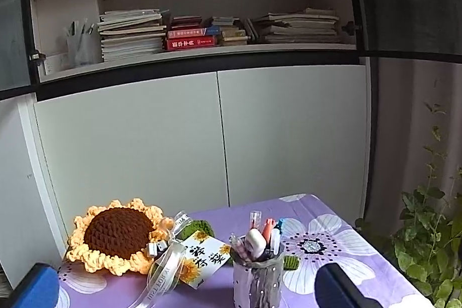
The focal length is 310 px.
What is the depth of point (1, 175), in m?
0.748
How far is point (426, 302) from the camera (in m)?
0.328
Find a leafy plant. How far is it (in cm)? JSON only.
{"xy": [424, 247], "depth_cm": 58.8}
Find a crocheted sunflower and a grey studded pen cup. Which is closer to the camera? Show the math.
Crocheted sunflower: pixel (112, 238), depth: about 51.7 cm
Grey studded pen cup: pixel (257, 281), depth: about 36.6 cm
Depths: 36.6 < 51.7
Closer to the camera: grey studded pen cup
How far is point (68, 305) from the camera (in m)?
0.445
